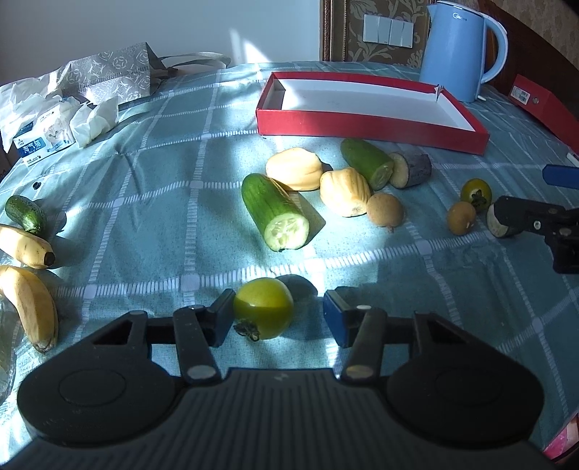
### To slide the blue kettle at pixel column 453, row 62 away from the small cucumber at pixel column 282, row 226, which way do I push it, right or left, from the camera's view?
Right.

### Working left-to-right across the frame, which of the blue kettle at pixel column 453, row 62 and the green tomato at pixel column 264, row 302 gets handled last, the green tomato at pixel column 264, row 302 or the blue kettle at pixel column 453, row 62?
The blue kettle.

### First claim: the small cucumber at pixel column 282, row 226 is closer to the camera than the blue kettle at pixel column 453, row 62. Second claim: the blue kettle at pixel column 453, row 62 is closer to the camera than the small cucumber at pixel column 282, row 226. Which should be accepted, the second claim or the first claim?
The first claim.

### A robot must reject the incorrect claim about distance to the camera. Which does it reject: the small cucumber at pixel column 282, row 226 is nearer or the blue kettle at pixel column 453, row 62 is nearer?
The blue kettle is nearer.

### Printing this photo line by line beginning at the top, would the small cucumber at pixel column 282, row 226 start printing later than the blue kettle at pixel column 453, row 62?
Yes.

